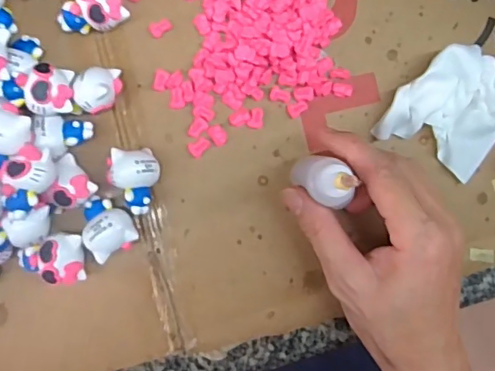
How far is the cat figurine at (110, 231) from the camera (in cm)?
27.6
